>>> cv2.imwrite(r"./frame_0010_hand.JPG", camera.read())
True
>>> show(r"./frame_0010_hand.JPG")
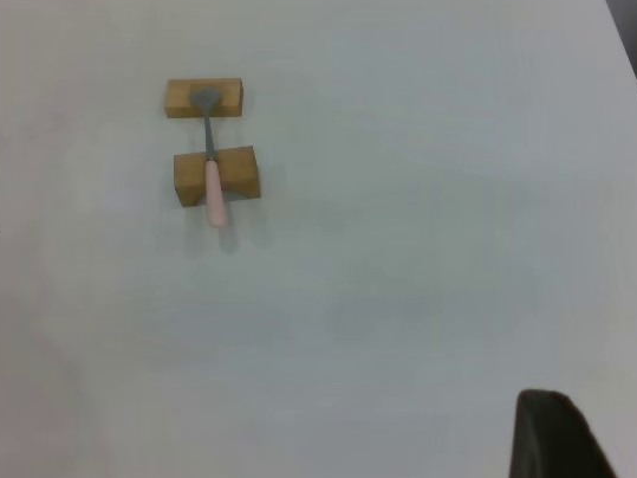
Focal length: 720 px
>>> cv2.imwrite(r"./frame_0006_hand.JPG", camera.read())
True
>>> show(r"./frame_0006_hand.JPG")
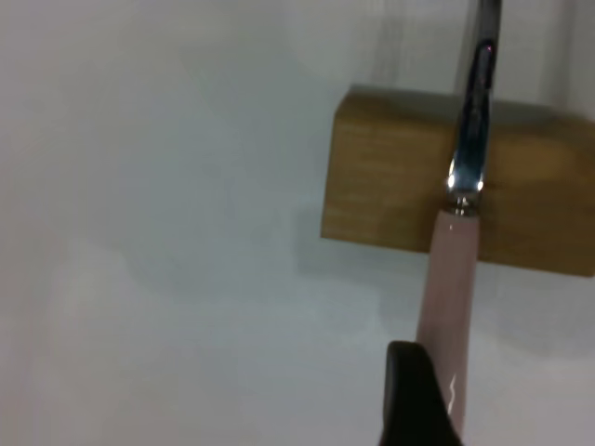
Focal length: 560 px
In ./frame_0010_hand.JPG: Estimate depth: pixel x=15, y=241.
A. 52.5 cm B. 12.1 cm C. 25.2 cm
A. 52.5 cm
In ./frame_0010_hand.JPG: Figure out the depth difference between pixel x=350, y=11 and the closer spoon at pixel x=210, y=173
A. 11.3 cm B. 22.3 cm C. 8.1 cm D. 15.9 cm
A. 11.3 cm
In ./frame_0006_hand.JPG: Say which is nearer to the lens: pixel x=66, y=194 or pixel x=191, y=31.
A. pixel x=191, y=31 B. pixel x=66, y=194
A. pixel x=191, y=31
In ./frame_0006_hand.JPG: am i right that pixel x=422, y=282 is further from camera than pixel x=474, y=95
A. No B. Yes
B. Yes
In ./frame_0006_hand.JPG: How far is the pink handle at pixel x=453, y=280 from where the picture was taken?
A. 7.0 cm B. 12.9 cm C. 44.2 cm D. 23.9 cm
B. 12.9 cm
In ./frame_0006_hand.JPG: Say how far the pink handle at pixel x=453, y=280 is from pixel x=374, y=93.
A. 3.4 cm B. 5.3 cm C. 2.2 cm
B. 5.3 cm
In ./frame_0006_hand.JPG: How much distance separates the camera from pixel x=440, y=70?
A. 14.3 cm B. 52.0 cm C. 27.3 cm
A. 14.3 cm
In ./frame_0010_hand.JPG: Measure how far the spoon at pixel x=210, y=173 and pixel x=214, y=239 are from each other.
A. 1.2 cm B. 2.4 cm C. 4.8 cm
C. 4.8 cm
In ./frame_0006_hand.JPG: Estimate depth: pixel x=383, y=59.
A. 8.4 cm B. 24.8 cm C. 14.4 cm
C. 14.4 cm
